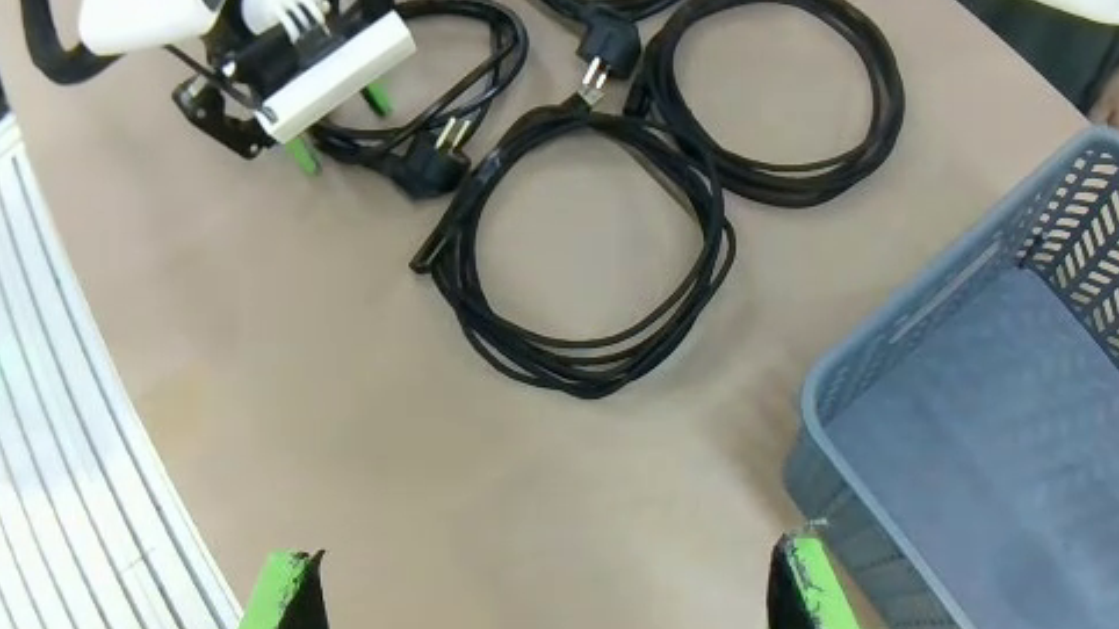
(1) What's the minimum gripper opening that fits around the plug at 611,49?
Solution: It's about 3.5 centimetres across.
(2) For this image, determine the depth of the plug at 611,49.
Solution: Depth: 48.5 centimetres.
